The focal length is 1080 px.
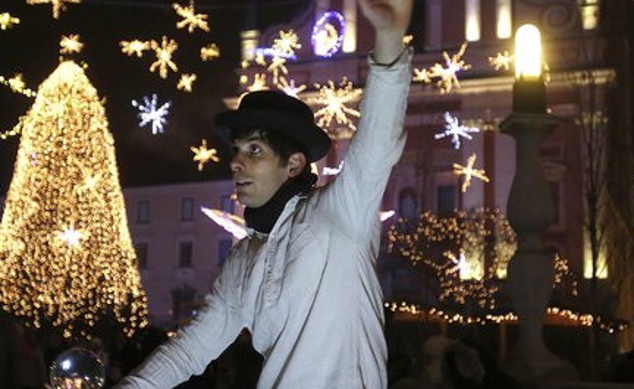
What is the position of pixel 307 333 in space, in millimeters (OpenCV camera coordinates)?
(-26, 378, 2935)

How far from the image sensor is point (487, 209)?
38.6 metres

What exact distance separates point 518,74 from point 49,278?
18.7 meters

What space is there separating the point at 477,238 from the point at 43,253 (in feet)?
53.3

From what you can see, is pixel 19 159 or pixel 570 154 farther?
pixel 570 154

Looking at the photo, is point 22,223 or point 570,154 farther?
point 570,154

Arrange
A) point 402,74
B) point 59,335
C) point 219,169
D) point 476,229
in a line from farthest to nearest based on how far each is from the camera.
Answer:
point 219,169
point 476,229
point 59,335
point 402,74

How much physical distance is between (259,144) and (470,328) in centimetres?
2453

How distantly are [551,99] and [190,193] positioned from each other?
76.8 ft

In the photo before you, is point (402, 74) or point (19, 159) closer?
point (402, 74)

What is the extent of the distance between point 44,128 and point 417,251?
15.0 meters

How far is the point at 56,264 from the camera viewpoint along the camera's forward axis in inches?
1032

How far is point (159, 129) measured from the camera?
65.6 feet

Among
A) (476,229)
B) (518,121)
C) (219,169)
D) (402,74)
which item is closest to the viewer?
(402,74)

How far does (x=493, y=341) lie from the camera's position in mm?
30125

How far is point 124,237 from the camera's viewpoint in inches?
1101

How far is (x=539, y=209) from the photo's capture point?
31.2 ft

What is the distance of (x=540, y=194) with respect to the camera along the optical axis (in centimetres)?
953

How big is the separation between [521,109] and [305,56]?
3334cm

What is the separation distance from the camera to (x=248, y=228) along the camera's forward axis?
3320 mm

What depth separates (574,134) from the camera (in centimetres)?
3896

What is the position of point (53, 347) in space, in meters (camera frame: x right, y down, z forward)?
(-5.11, 2.96, 20.89)

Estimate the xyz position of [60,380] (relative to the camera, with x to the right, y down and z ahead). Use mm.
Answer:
(-728, 530, 3062)
